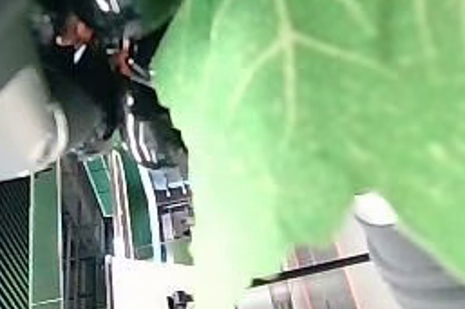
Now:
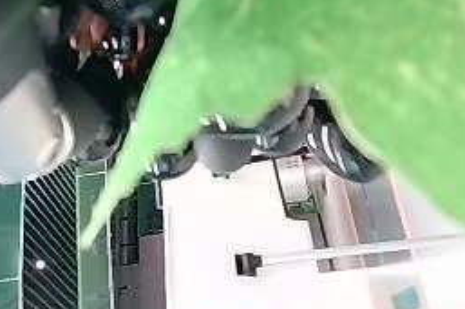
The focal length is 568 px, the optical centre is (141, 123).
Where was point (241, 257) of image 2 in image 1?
out of view
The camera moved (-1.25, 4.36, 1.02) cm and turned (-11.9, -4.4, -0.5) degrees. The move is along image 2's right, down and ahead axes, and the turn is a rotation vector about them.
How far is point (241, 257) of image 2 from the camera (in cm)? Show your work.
In image 1: out of view, so can't triangulate
Depth ≈ 130.7 cm
